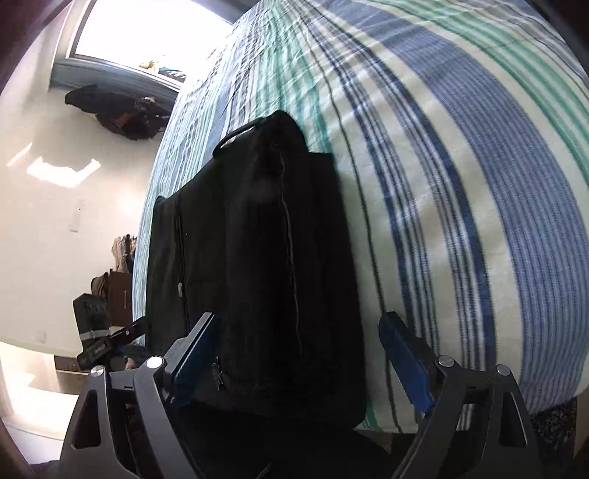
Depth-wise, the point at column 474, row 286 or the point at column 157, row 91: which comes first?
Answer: The point at column 474, row 286
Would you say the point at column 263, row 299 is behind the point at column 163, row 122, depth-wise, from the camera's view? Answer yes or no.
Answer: No
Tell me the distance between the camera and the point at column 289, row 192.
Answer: 4.5 inches
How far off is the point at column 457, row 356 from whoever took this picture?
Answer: 3.2 inches
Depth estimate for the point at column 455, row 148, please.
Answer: 3.8 inches
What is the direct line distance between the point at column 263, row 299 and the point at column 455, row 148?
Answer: 5.2 inches
